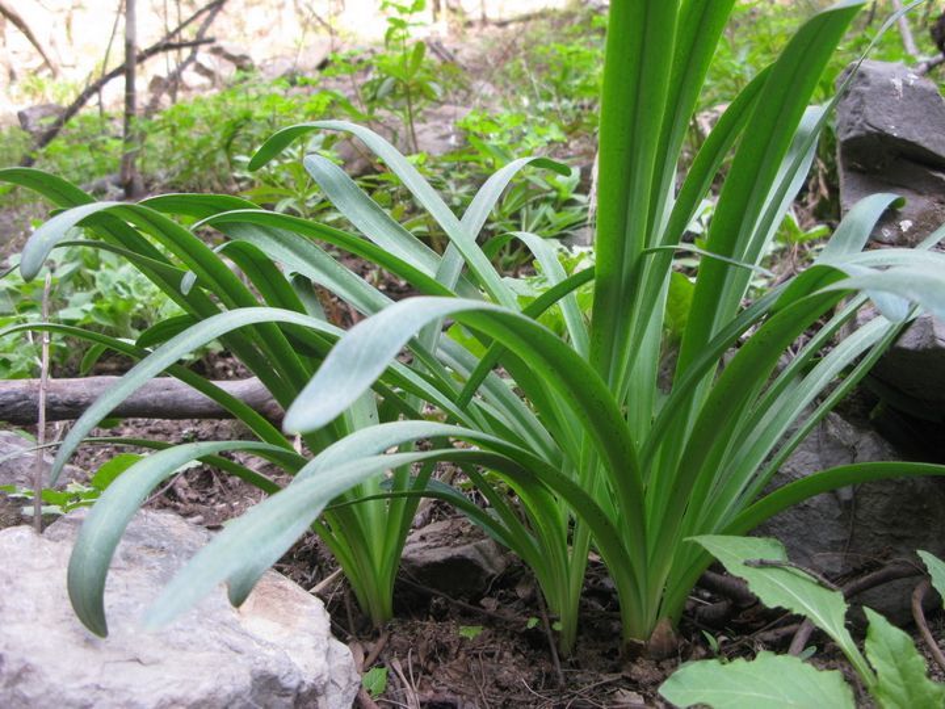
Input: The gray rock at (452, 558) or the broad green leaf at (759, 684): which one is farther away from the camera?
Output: the gray rock
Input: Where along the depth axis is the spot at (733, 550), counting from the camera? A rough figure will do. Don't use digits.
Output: sixty-eight centimetres
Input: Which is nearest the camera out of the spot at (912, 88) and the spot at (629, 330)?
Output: the spot at (629, 330)
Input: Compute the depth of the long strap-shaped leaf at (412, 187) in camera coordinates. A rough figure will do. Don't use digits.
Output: seventy-six centimetres
